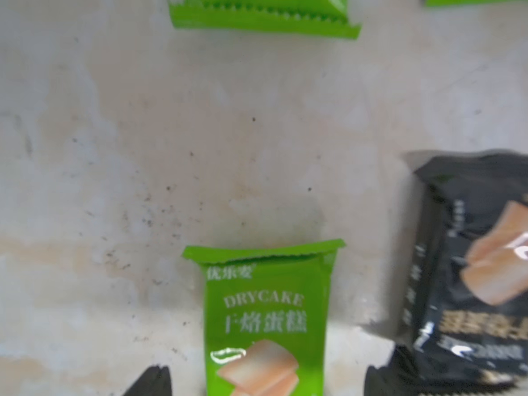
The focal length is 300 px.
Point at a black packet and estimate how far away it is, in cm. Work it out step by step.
Position in the image: (497, 201)
Edges: (476, 392), (498, 154)
Span in the image = √((498 − 476)² + (392 − 154)²) = 239 px
Actual span ≈ 7.9 cm
Distance from the camera = focal length × actual span / span in the image = 300 × 7.9 / 239 = 9.9 cm
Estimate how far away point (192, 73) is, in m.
0.097
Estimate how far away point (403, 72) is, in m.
0.095
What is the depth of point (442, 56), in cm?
9.4
